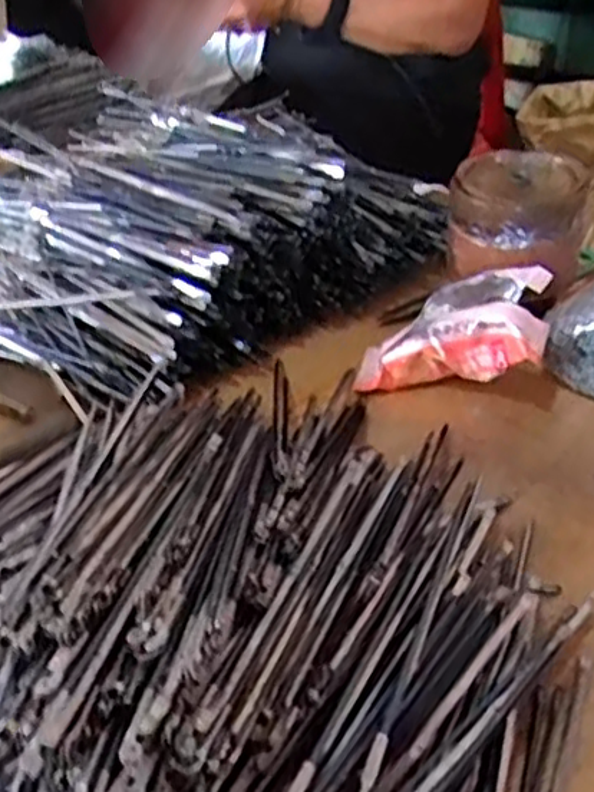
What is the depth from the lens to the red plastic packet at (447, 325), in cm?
51.1
